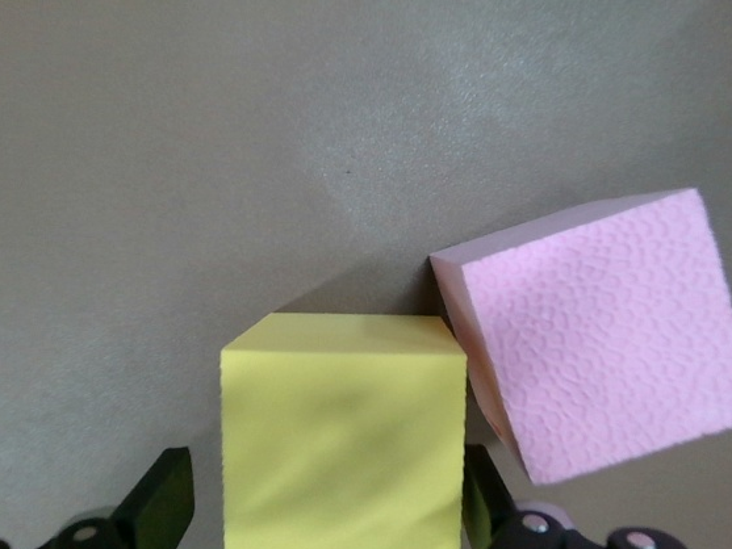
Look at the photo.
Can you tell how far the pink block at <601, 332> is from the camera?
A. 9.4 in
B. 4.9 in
B. 4.9 in
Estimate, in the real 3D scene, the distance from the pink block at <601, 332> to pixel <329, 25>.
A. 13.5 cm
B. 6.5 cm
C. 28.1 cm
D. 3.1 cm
A. 13.5 cm
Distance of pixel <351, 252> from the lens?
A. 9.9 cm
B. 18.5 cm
B. 18.5 cm
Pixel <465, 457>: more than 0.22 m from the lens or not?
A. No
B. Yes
A. No
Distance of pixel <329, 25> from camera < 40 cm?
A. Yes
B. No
A. Yes
